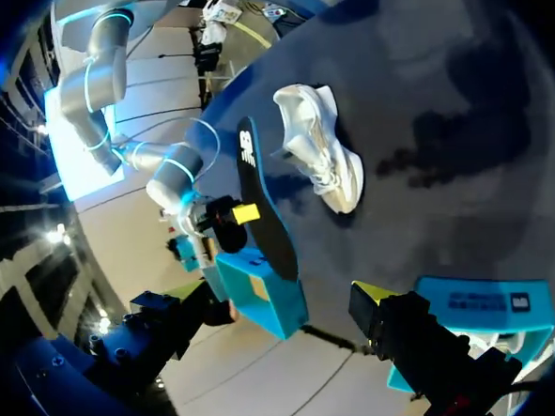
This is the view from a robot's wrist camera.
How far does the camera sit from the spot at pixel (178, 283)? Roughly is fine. 2.44 meters.
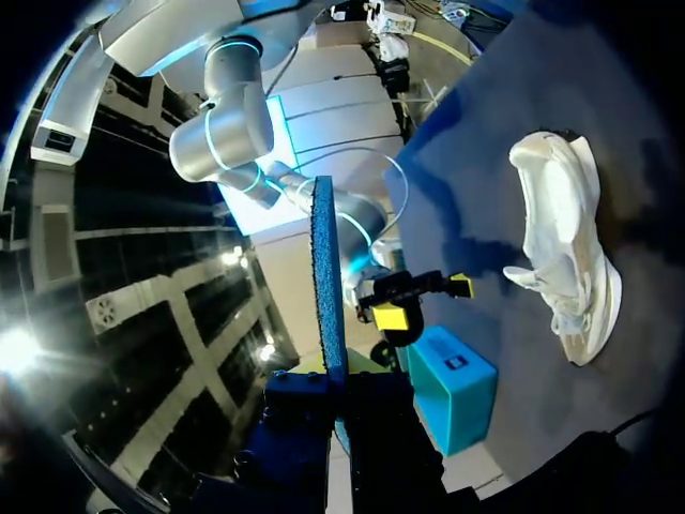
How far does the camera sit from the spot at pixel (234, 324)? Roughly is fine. 4.93 meters.
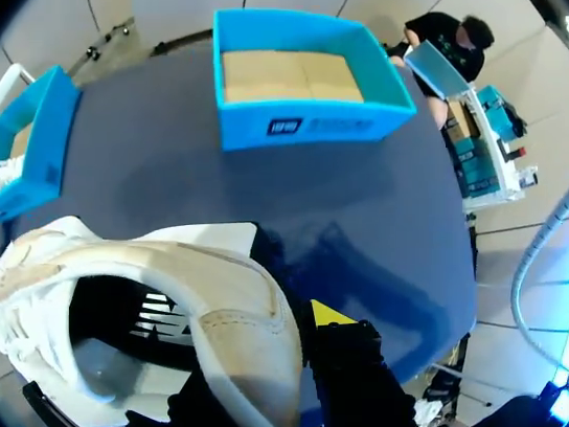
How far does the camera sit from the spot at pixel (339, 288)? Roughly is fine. 0.40 meters.
